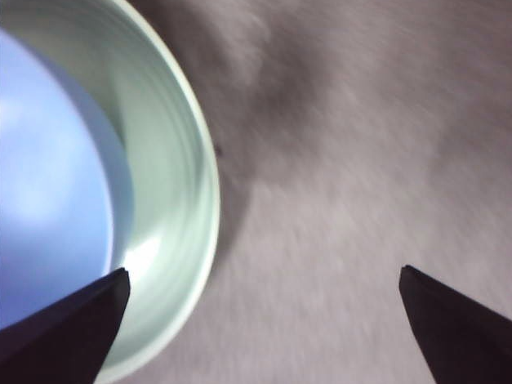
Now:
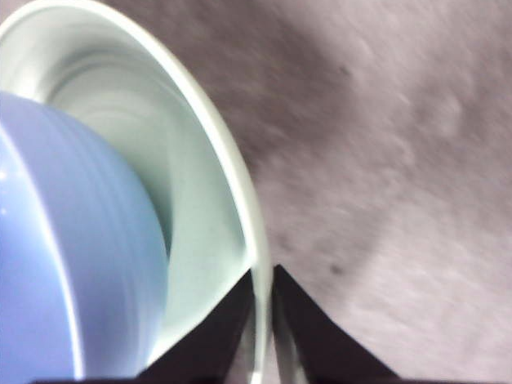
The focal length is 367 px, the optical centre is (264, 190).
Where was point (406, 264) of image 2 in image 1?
[275, 134]
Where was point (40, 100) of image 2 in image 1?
out of view
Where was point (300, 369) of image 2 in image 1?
on the gripper
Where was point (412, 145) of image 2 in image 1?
[266, 26]
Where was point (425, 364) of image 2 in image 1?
[301, 221]
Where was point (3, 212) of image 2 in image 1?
out of view
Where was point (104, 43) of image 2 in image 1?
out of view
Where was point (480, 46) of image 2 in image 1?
out of view
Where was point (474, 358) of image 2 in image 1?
[337, 205]
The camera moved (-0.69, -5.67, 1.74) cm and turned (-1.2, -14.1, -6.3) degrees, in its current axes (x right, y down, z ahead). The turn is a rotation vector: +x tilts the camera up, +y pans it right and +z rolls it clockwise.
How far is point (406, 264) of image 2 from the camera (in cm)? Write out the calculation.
Same point in image 1: (275, 134)
Lens distortion: small
Without the rotation = (275, 134) rotated by (1.2, 14.1, 6.3) degrees = (375, 130)
Shift in y = 130 − 264 = -134 px
Pixels from centre = 130 − 190 = -60 px
Depth = (focal length × move down − pixels from centre × move ahead) / shift = (367 × (-5.67) − (-60) × 1.74) / (-134) = (-2080.89 − (-104.4)) / (-134) = -1976.49 / (-134) = 14.7 cm
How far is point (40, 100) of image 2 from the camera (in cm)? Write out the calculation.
Same point in image 1: out of view, so can't triangulate
Depth by eye ≈ 16.7 cm
